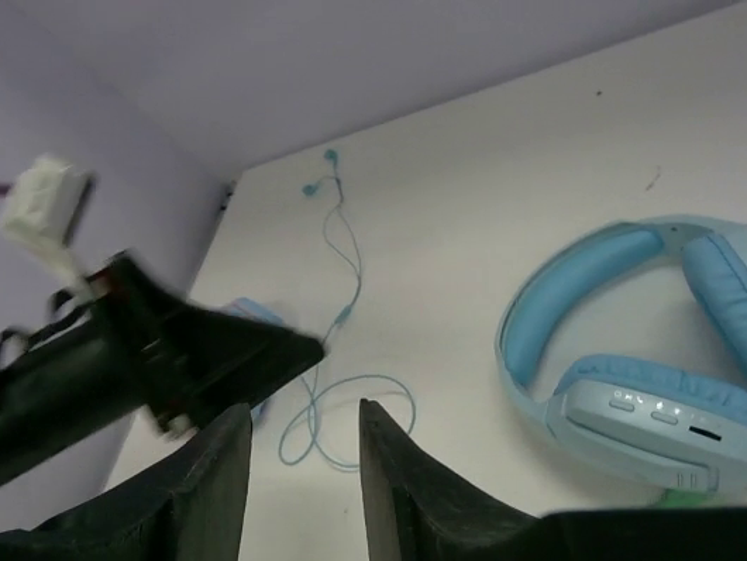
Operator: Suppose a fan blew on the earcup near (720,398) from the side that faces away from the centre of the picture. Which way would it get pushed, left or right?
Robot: left
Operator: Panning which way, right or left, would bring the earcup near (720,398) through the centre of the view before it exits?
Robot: right
